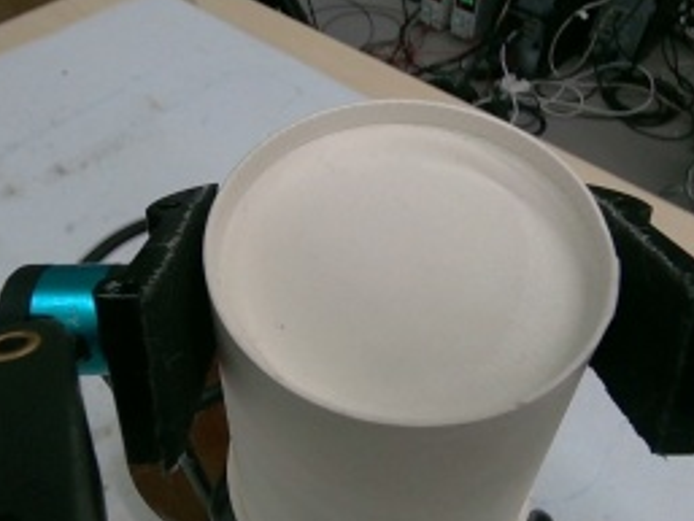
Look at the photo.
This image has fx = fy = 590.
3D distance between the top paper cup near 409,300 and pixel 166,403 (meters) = 0.04
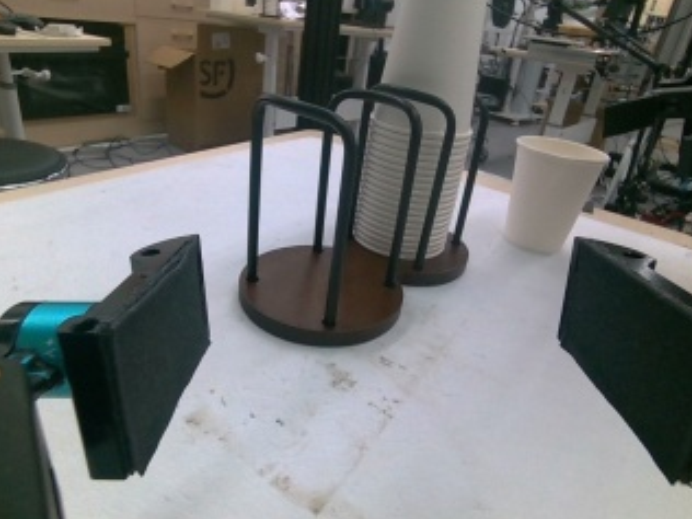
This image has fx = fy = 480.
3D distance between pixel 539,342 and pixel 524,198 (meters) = 0.16
